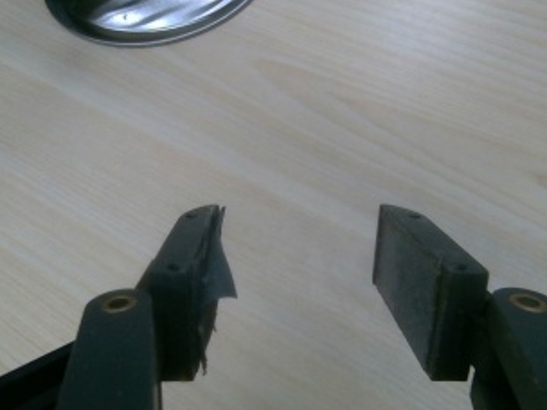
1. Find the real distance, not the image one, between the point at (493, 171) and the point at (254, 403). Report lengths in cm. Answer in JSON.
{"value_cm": 13.2}
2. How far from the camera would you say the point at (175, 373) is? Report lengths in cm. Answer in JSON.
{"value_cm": 7.0}
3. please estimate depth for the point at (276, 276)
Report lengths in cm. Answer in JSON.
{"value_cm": 15.4}
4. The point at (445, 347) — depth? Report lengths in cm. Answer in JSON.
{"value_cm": 7.3}
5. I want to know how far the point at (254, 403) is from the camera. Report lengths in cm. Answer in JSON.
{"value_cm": 13.8}
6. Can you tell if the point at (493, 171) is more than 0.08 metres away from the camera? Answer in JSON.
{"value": true}
